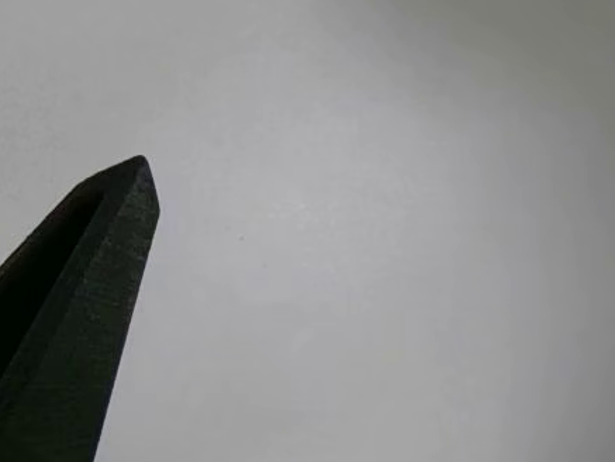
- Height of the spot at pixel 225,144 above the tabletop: 0 cm
